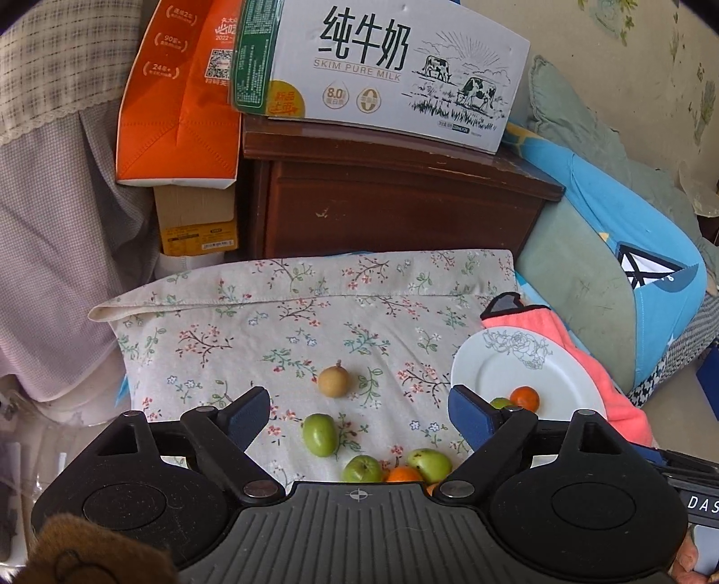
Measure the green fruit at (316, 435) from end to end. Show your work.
Real size: about 2.7 cm
Edge pixels: (302, 435), (338, 435)
Size in pixels = 338 - 302 = 36 px
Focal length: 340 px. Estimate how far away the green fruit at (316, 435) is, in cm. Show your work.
Distance from the camera = focal length * real size / size in pixels = 340 * 2.7 / 36 = 25.5 cm
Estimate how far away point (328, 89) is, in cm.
31.6
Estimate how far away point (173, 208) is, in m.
0.414
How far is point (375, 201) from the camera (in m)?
0.388
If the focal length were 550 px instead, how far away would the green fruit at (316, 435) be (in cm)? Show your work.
Distance from the camera = focal length * real size / size in pixels = 550 * 2.7 / 36 = 41.2 cm
